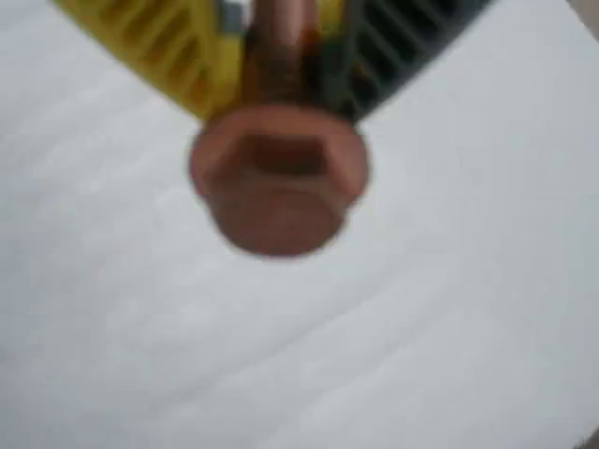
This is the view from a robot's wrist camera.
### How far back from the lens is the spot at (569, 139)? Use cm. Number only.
22.0

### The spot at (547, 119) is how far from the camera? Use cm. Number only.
22.1

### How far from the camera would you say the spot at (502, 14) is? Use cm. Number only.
21.6

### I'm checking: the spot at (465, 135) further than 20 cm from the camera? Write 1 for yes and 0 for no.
1

